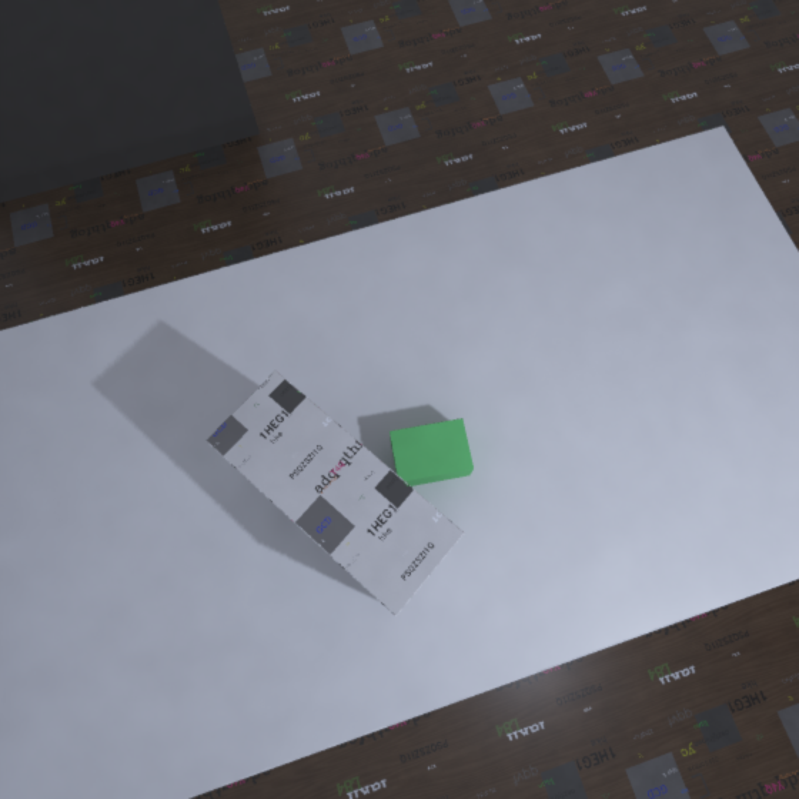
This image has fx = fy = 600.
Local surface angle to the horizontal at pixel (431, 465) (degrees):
0
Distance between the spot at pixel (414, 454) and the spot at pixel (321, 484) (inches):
5
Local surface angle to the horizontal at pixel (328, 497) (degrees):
0
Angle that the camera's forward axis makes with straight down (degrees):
17
